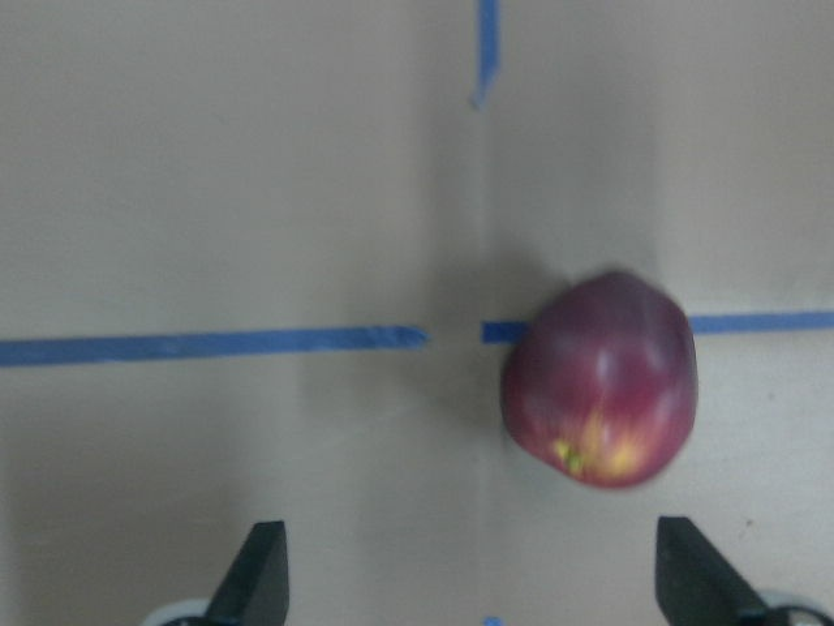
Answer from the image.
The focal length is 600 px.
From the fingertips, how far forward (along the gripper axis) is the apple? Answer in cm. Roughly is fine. 8 centimeters.
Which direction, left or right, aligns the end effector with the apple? Right.
